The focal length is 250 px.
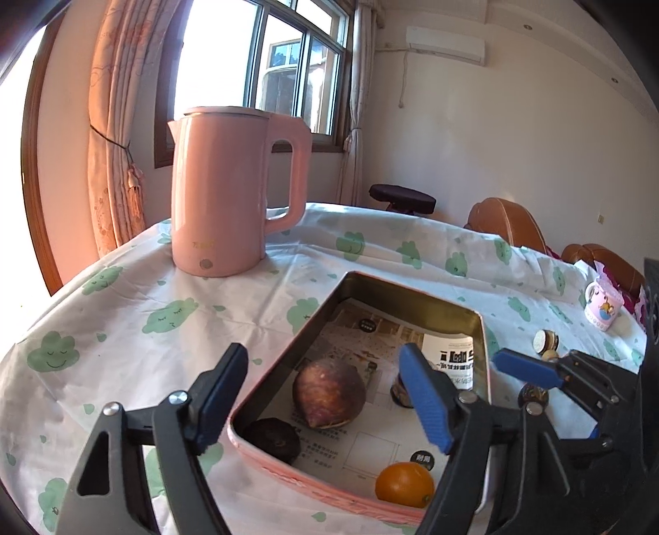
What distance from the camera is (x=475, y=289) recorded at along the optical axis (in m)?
0.349

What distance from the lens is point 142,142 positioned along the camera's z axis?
62.9 centimetres

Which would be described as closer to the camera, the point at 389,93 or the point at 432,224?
the point at 432,224

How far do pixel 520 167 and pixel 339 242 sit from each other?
2496mm

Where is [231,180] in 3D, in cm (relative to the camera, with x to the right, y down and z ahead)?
(-10.7, -11.8, 26.6)

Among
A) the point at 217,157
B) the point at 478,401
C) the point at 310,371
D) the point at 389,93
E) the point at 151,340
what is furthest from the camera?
the point at 389,93

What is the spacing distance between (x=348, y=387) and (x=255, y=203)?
251mm

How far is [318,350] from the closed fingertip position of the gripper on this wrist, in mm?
92

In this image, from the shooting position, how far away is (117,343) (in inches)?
7.09

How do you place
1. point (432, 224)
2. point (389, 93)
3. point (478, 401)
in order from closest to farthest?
point (478, 401) → point (432, 224) → point (389, 93)

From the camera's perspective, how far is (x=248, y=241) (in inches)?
12.47

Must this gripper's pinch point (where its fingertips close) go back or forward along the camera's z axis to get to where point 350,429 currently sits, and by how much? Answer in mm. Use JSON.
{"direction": "forward", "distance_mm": 25}

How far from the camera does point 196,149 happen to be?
0.230 meters

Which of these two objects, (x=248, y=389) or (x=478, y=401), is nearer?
(x=478, y=401)

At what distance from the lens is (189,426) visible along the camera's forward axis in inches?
2.45

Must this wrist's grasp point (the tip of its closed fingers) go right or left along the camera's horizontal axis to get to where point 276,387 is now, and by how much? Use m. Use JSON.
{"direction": "left", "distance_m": 0.033}

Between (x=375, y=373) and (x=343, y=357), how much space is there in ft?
0.107

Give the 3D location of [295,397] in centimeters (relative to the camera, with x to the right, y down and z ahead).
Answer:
(-1.7, 7.4, 14.8)

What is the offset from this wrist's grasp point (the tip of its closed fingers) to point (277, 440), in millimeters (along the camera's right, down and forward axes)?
(-25, 56, -9)

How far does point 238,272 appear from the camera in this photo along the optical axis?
31.7 cm

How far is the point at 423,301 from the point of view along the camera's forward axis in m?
0.239

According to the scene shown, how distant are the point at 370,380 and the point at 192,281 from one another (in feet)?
0.773

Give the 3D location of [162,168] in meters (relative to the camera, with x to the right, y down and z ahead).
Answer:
(-0.626, -0.440, 0.764)

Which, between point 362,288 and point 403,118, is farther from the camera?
point 403,118

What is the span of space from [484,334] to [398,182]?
8.004 feet

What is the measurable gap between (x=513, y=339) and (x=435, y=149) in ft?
7.787

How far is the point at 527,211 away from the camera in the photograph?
1149 mm
